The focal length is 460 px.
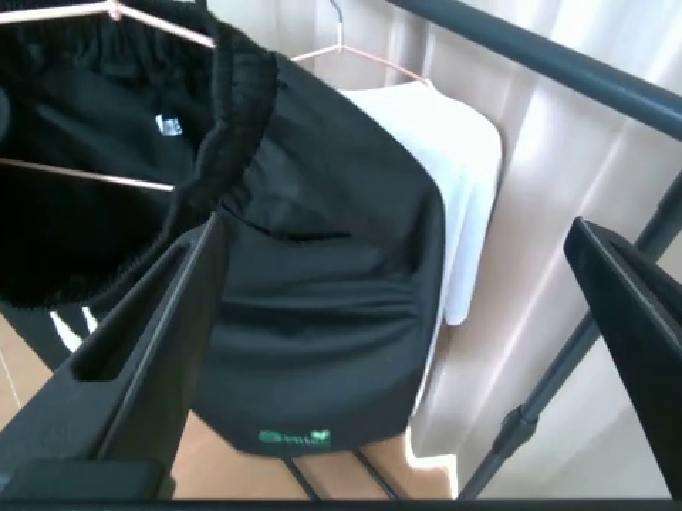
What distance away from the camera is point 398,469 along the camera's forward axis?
4.101 ft

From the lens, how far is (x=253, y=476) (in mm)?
1209

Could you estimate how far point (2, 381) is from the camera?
4.390 ft

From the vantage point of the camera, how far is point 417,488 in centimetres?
120.6

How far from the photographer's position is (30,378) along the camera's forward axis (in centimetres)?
135.1

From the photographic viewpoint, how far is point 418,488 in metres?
1.21
